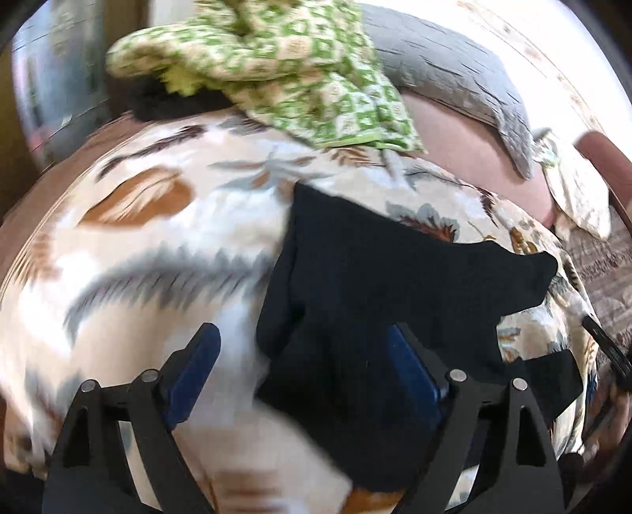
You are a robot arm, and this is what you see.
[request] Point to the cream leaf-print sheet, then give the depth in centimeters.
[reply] (158, 245), 21cm
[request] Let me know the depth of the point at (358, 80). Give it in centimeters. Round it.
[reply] 36
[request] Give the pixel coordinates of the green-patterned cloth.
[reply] (284, 74)
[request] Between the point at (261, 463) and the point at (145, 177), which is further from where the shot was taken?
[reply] point at (145, 177)
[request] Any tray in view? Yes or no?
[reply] no
